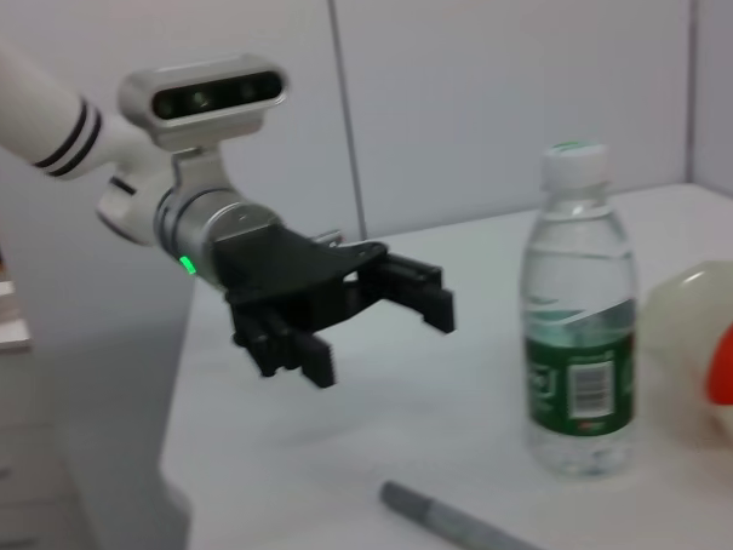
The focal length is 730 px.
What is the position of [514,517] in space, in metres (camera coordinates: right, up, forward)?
(0.077, -0.127, 0.382)

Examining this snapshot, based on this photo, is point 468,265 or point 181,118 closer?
point 181,118

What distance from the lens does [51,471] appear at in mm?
1261

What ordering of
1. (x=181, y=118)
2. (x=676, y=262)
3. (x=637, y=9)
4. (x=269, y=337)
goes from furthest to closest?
(x=637, y=9)
(x=676, y=262)
(x=181, y=118)
(x=269, y=337)

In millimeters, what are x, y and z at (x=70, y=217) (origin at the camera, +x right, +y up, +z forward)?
(-324, 63, 814)

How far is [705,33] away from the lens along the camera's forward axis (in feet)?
2.71

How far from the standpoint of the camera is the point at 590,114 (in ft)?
2.85

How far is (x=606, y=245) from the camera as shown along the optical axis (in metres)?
0.37

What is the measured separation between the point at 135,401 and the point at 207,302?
0.772 ft

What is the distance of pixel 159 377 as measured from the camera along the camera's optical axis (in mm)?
895

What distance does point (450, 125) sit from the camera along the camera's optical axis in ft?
2.81

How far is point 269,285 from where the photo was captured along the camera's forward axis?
1.206 ft

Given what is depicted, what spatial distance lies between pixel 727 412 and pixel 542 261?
0.390ft

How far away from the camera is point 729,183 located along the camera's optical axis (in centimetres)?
83.3

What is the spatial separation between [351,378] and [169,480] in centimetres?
15.3

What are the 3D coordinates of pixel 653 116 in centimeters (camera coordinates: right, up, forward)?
(34.1, 18.8, 87.7)

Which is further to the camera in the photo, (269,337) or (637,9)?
(637,9)

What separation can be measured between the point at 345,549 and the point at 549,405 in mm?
131

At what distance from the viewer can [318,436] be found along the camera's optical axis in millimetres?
481

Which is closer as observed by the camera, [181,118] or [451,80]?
[181,118]

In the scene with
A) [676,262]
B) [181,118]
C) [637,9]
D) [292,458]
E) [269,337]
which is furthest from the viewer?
[637,9]

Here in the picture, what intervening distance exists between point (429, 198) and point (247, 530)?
1.808ft

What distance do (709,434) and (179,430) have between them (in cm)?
34.1
